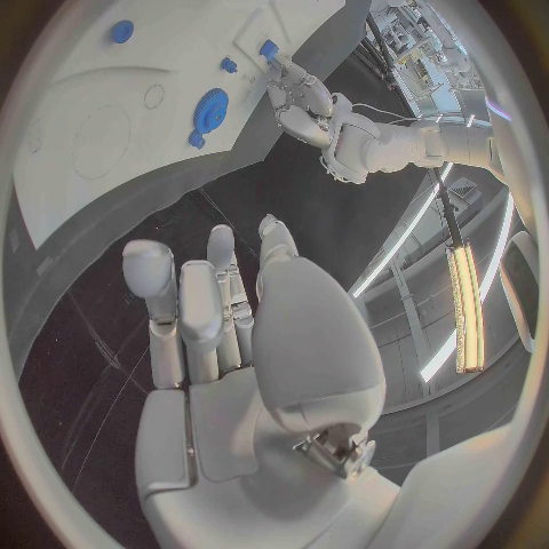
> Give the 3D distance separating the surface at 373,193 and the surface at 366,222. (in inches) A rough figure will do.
It's about 6 inches.
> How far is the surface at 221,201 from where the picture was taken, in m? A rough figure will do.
0.88 metres, roughly.
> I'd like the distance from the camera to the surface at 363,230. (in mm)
Somewhere near 864 millimetres.
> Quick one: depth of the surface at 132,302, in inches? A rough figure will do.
The depth is 20 inches.
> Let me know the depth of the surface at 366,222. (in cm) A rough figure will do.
I'd estimate 84 centimetres.
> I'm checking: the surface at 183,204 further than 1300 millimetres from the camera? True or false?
False.
